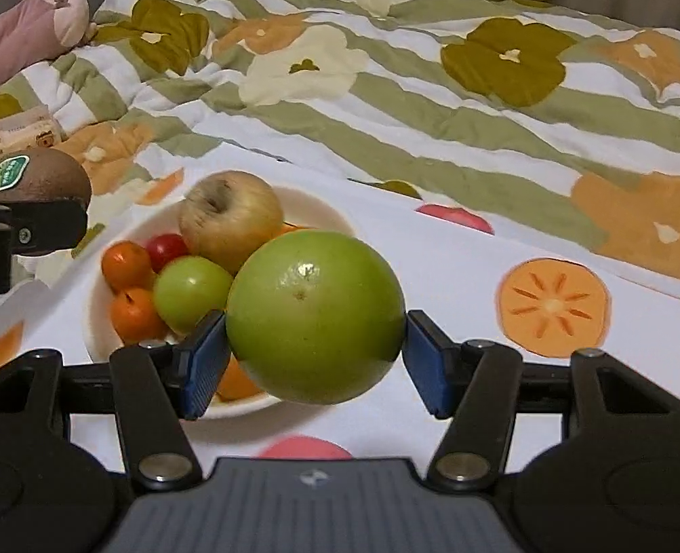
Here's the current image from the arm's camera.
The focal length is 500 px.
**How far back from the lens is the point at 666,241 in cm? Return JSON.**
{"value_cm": 55.8}

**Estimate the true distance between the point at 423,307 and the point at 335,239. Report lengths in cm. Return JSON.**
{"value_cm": 22.2}

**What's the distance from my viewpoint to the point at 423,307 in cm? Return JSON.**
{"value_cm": 34.0}

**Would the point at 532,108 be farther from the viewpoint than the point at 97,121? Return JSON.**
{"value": false}

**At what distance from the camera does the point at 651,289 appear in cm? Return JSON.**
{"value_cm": 32.4}

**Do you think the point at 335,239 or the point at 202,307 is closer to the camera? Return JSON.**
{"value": "point at 335,239"}

